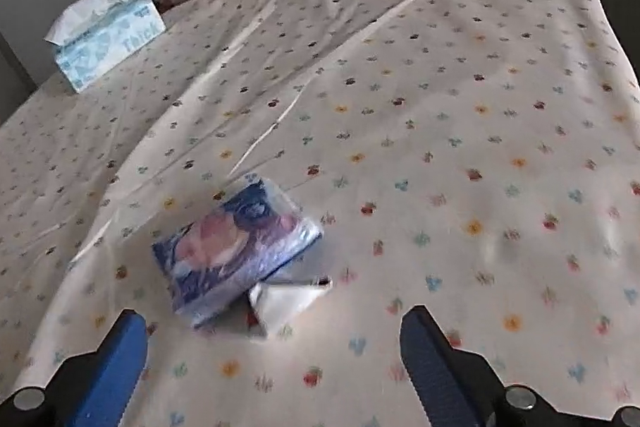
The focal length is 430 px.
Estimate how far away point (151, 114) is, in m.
0.364
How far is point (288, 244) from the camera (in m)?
0.188
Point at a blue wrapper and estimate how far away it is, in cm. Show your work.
Pixel: (236, 254)
Endpoints: (170, 291), (294, 205)
Span in the image = √((294 − 170)² + (291 − 205)²) = 151 px
True span ≈ 7.0 cm
Depth = focal length × true span ÷ span in the image = 430 × 7.0 ÷ 151 = 19.9 cm
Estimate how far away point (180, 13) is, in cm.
52.1
